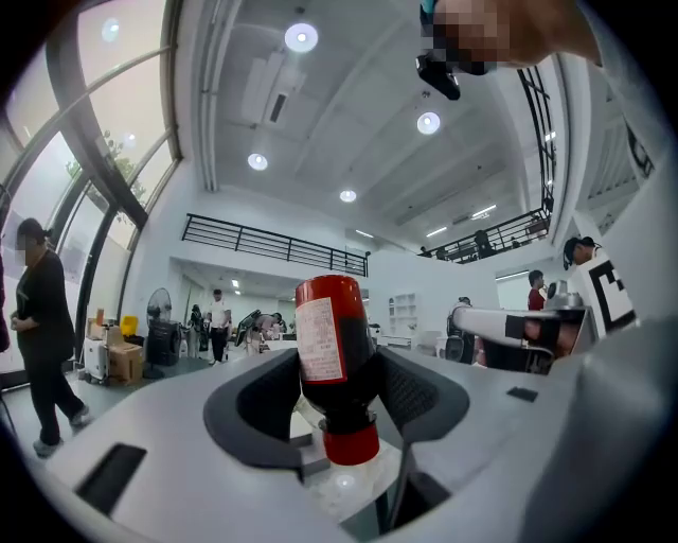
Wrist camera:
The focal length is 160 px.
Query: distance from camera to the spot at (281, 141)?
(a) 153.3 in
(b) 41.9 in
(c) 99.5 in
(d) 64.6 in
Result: (a) 153.3 in
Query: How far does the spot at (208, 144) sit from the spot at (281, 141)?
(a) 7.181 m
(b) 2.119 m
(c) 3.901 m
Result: (b) 2.119 m
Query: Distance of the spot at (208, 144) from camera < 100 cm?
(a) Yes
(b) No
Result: (b) No
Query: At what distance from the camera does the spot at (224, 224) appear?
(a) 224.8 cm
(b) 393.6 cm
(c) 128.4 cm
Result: (b) 393.6 cm
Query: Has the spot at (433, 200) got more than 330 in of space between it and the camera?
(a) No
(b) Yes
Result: (a) No
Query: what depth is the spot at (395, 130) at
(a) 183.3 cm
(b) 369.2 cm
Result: (b) 369.2 cm
